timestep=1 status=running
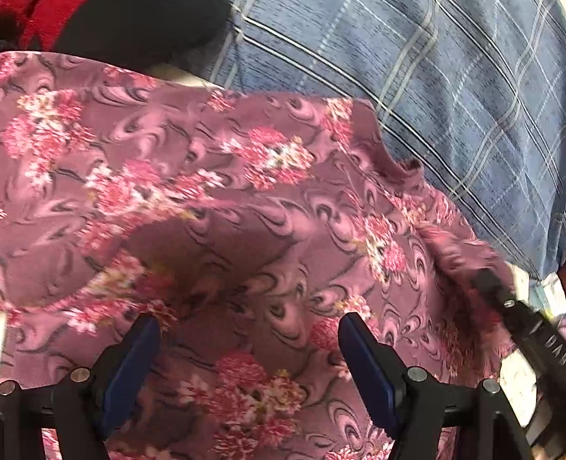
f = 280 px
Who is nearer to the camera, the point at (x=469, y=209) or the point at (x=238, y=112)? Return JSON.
{"result": "point at (x=238, y=112)"}
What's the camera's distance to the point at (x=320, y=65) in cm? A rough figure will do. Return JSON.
{"result_cm": 24}
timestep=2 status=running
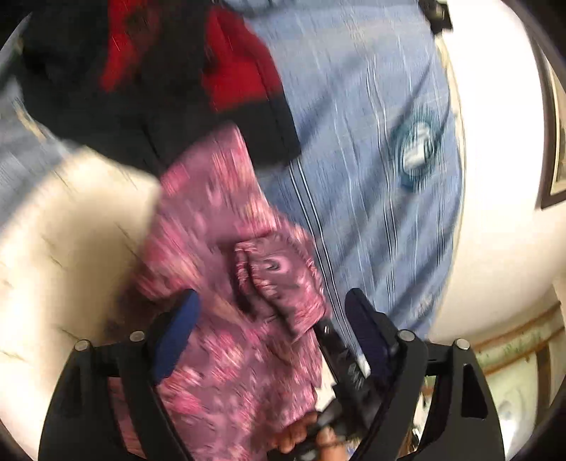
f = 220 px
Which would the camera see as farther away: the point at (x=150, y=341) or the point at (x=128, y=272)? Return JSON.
{"result": "point at (x=128, y=272)"}
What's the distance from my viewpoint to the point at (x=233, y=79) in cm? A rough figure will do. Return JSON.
{"result_cm": 19}
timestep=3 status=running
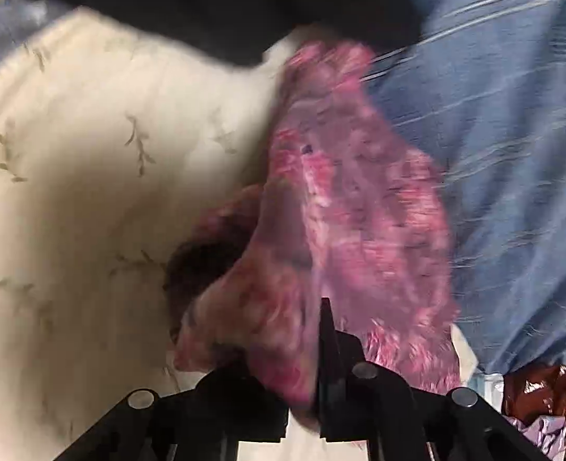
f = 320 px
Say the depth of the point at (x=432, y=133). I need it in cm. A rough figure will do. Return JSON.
{"result_cm": 27}
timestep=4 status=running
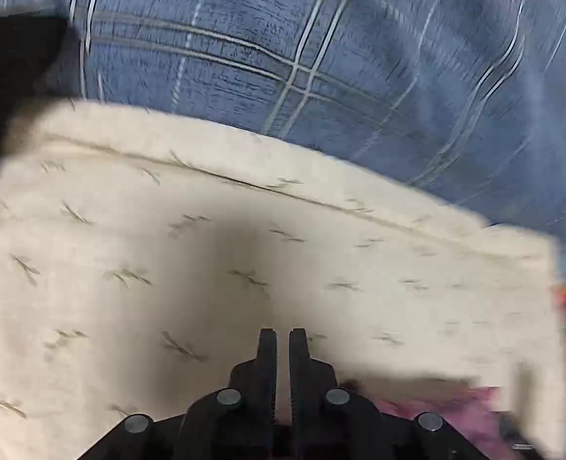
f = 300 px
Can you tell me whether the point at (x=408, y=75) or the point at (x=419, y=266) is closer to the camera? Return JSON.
{"result": "point at (x=408, y=75)"}
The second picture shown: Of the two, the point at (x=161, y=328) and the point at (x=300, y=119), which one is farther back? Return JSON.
{"result": "point at (x=300, y=119)"}
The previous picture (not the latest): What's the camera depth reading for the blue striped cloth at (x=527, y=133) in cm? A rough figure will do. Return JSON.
{"result_cm": 24}
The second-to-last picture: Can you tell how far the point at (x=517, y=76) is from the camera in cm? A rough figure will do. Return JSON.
{"result_cm": 21}
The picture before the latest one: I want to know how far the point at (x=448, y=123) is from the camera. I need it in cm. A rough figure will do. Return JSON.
{"result_cm": 26}
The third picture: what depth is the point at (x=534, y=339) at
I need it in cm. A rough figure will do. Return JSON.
{"result_cm": 46}
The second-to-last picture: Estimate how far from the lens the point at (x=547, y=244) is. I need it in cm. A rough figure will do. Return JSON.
{"result_cm": 32}
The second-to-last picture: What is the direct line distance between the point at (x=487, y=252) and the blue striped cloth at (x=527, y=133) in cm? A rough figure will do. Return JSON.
{"result_cm": 17}
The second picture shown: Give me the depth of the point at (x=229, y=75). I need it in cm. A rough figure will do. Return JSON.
{"result_cm": 18}
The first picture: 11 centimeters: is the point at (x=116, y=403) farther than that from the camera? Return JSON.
{"result": false}
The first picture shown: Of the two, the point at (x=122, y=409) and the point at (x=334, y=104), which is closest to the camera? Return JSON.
{"result": "point at (x=122, y=409)"}
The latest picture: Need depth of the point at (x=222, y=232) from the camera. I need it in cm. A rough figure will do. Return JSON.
{"result_cm": 19}
